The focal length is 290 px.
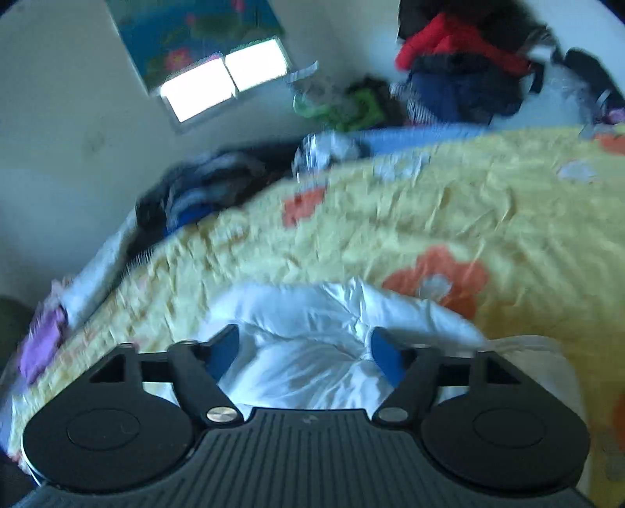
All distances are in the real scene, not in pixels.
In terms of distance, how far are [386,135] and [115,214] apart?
1.904 metres

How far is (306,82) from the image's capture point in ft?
5.979

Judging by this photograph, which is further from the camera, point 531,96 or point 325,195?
point 531,96

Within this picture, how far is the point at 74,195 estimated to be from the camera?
1511 millimetres

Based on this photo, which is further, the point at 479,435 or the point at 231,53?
the point at 231,53

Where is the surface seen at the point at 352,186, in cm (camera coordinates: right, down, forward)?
(7.2, -13.1, 50.0)

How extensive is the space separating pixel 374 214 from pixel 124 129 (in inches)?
80.02

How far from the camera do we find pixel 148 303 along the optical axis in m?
0.483

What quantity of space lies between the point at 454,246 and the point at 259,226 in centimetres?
36.9

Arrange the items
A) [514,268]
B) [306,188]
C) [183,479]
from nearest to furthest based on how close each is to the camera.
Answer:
[183,479] → [514,268] → [306,188]

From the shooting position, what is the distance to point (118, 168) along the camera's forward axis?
5.396 ft

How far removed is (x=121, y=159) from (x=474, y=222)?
214.3cm

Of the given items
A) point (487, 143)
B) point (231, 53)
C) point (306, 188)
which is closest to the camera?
point (487, 143)

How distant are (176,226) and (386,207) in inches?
23.84

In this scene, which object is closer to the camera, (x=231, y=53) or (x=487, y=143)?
(x=487, y=143)

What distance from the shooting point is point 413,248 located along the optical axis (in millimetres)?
292

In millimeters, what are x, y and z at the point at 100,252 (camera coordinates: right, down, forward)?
(-980, -42, 1094)

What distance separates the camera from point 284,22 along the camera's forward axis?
1862 millimetres

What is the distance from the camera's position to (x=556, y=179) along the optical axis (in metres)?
0.261

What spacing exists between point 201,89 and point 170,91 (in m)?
0.241

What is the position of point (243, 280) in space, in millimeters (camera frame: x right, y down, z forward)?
(-97, 26, 404)

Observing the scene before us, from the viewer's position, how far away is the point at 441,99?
106.9cm

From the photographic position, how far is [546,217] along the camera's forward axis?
22.9 centimetres
